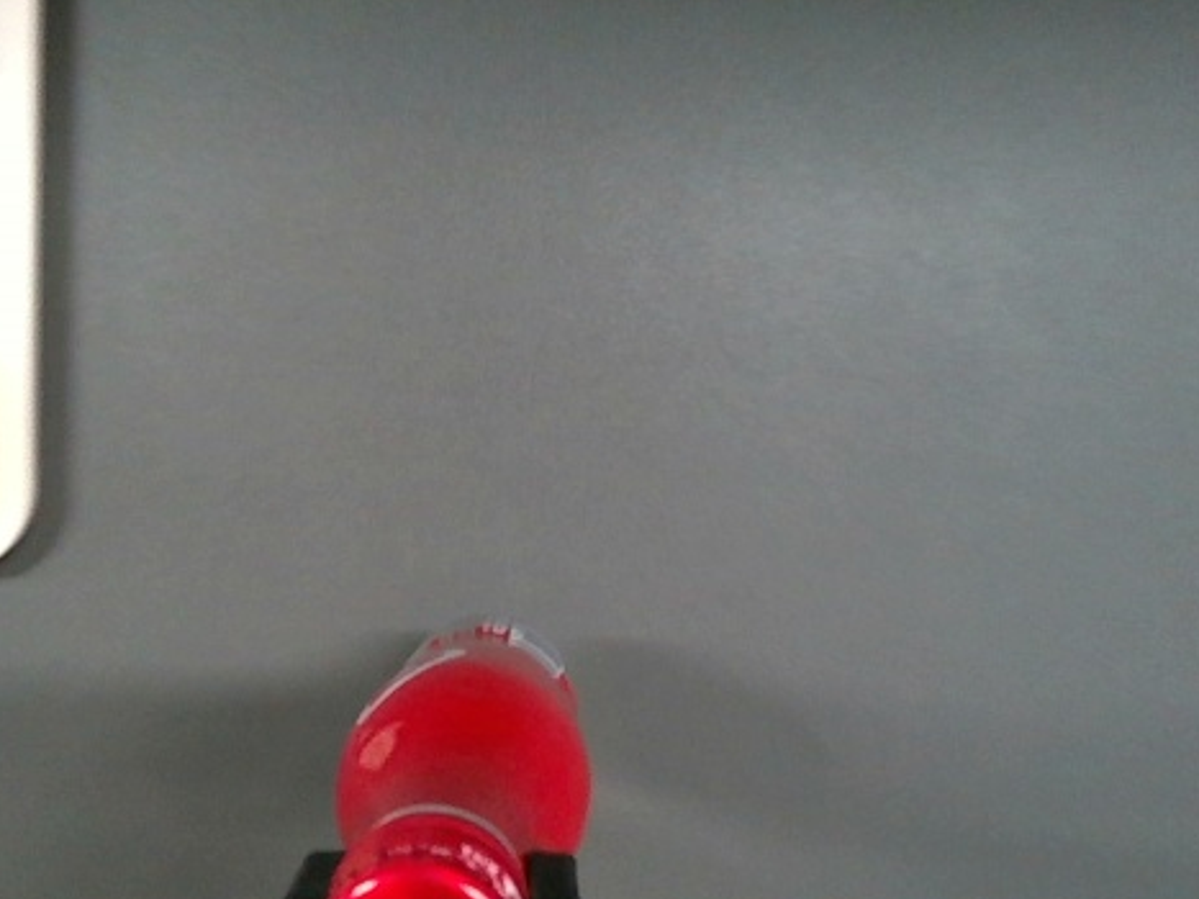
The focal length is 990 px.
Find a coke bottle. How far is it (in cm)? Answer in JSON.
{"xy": [465, 759], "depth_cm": 16.8}
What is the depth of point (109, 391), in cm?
36.8
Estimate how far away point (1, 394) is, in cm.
36.7
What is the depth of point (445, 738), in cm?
17.4
